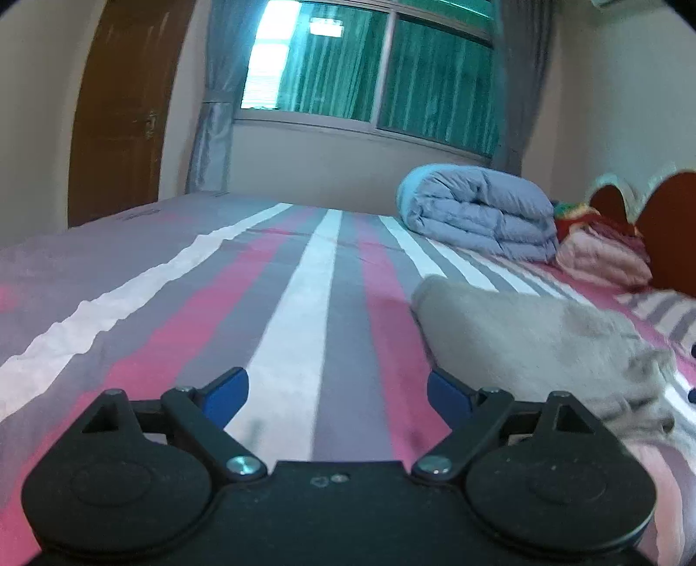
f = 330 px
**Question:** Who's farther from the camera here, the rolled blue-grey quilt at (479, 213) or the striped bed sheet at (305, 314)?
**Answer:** rolled blue-grey quilt

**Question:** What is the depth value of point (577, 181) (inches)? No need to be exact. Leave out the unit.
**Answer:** 58

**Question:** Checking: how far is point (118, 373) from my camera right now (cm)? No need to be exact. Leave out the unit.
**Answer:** 19

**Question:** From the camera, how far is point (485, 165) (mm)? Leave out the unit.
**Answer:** 1738

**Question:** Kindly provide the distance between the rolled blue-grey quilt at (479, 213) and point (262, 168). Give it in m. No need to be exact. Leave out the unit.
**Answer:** 1.20

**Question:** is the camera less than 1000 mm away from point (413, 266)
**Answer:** Yes.

